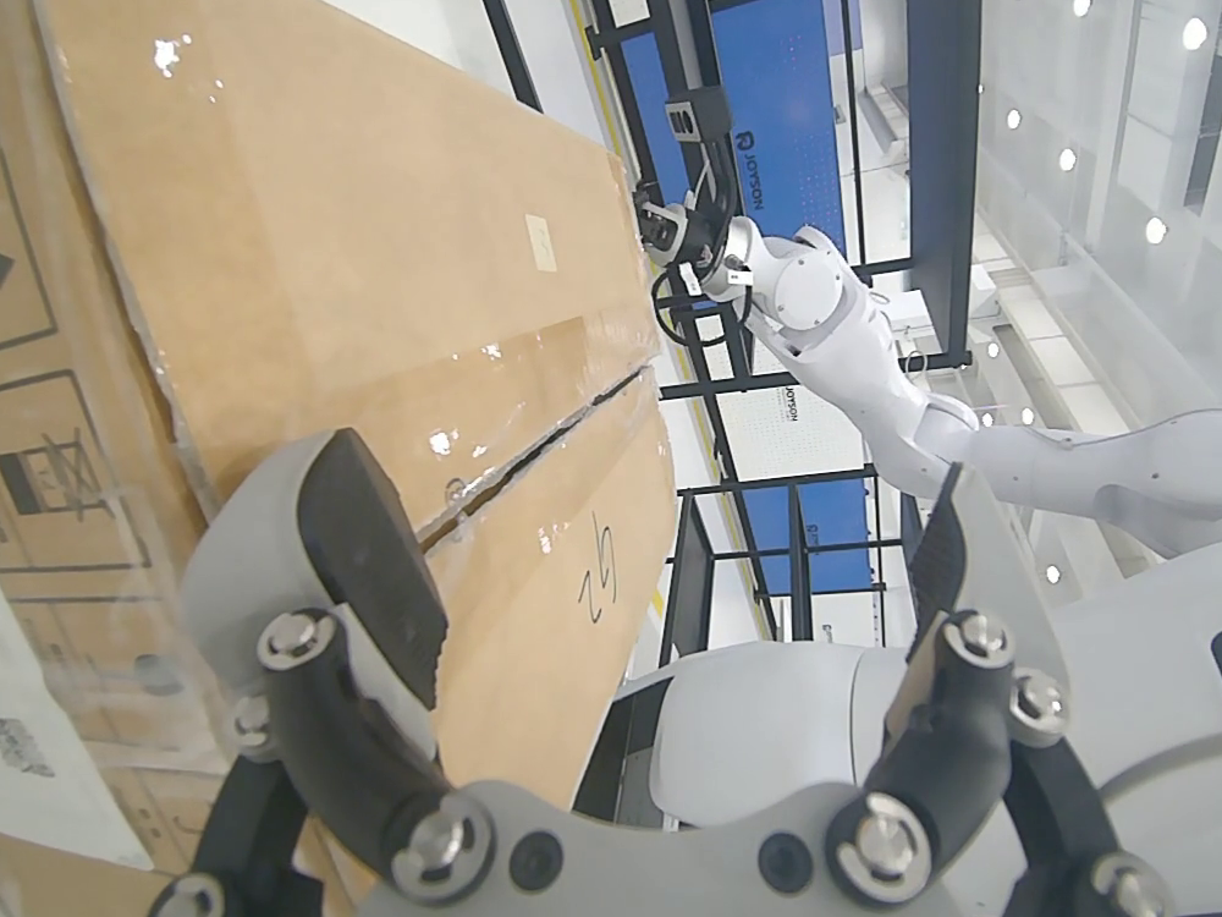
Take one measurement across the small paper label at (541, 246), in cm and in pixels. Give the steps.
Real span ≈ 2.1 cm
Edges: (534, 215), (548, 272)
Apparent span = √((548 - 534)² + (272 - 215)²) = 59 px
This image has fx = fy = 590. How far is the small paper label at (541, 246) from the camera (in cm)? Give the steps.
Distance from the camera = focal length × real span / apparent span = 590 × 2.1 / 59 = 21.0 cm
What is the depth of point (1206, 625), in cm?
37.3
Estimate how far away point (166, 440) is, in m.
0.08
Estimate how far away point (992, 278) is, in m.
5.37
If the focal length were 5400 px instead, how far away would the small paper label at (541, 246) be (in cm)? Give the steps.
Distance from the camera = focal length × real span / apparent span = 5400 × 2.1 / 59 = 192.2 cm
